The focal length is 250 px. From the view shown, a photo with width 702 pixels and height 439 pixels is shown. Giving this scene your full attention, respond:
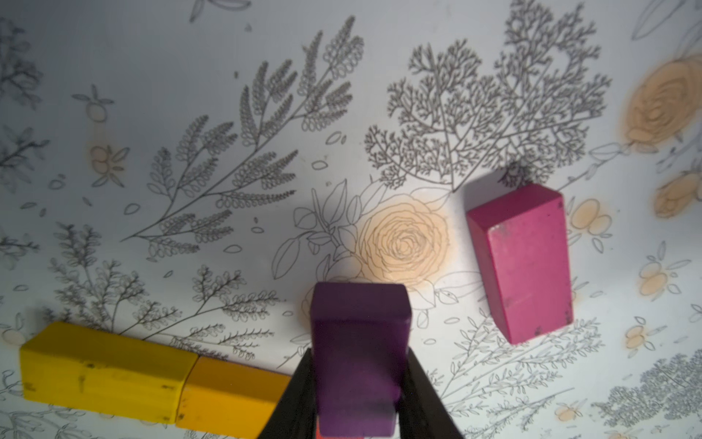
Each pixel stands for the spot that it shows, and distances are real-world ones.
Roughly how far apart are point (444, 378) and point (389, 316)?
8.8cm

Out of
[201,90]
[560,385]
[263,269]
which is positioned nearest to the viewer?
[201,90]

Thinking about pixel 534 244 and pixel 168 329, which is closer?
pixel 534 244

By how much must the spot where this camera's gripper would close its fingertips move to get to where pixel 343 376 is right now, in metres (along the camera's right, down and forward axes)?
(-0.004, 0.000, -0.011)

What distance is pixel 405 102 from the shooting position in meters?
0.08

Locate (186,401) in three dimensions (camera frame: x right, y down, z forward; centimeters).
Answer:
(-7.4, 7.5, 10.8)

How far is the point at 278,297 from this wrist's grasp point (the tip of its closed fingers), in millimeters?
40

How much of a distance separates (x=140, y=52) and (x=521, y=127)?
0.409 ft

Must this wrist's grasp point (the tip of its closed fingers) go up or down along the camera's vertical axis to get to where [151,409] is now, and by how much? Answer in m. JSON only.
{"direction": "down", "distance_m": 0.029}

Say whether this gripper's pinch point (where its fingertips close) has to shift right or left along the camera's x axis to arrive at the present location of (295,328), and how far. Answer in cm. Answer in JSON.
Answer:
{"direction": "left", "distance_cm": 2.8}

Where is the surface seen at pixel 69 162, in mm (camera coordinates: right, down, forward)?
(-96, -18, 83)

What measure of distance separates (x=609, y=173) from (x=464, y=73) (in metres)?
0.07

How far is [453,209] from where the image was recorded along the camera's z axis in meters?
0.10

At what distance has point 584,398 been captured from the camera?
0.15 meters

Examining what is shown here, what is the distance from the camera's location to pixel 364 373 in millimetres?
83

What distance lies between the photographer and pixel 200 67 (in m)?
0.07

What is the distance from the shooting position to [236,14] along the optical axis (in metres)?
0.07

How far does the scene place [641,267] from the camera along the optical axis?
11.6 centimetres

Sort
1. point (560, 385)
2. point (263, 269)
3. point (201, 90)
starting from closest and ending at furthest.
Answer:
point (201, 90) → point (263, 269) → point (560, 385)

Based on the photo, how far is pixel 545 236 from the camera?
89mm

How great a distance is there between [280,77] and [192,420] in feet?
0.47

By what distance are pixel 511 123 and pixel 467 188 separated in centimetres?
2.5

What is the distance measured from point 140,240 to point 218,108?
2.28 inches

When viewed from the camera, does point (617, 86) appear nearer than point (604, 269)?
Yes

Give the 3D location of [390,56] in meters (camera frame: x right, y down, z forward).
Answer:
(0.011, -0.047, 0.078)

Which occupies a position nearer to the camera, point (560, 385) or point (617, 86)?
point (617, 86)

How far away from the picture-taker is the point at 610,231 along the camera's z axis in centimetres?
10.7
